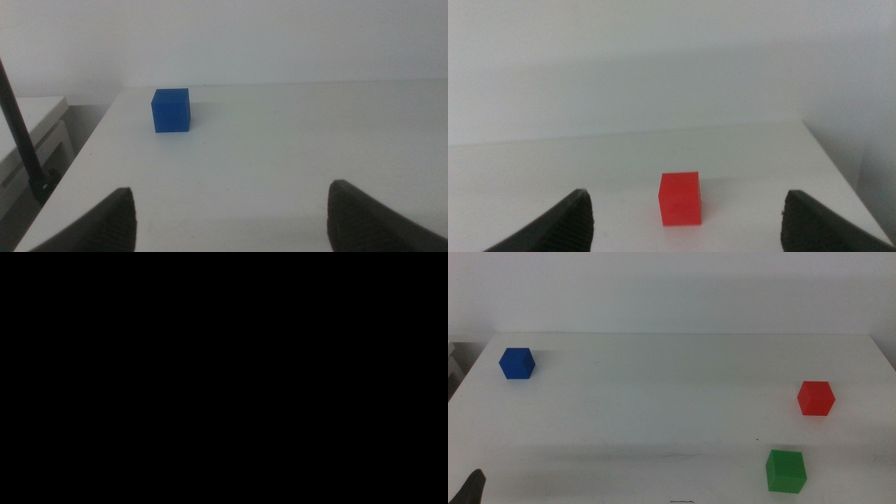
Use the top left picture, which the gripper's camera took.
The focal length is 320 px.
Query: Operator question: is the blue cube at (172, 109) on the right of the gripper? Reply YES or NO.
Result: NO.
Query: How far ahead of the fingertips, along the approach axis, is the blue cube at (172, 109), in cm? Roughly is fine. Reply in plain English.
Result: In the gripper's forward direction, the gap from the tips to the blue cube at (172, 109) measures 35 centimetres.
